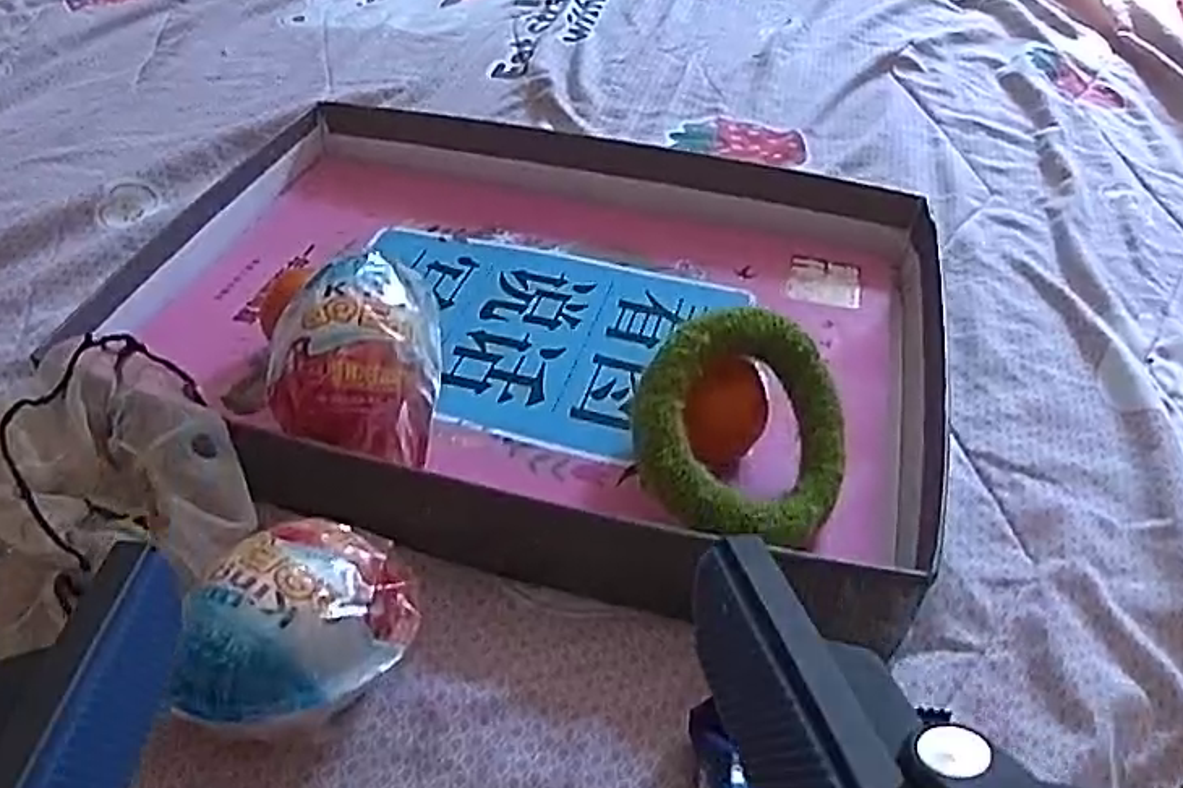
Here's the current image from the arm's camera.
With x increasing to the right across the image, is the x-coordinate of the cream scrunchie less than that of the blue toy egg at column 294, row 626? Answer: Yes
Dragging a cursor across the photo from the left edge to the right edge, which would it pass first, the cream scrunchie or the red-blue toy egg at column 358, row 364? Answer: The cream scrunchie
